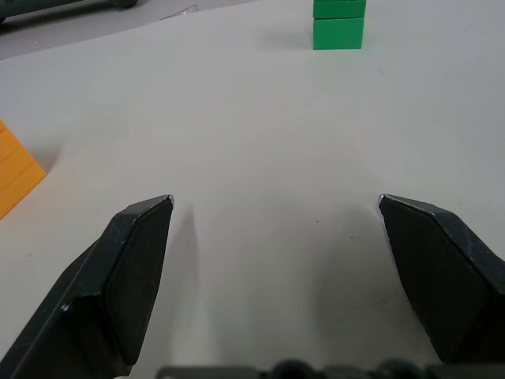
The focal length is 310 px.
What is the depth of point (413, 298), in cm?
8.4
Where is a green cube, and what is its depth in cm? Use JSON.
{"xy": [339, 33], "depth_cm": 19.9}
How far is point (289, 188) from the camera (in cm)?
12.4
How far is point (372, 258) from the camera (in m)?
0.098
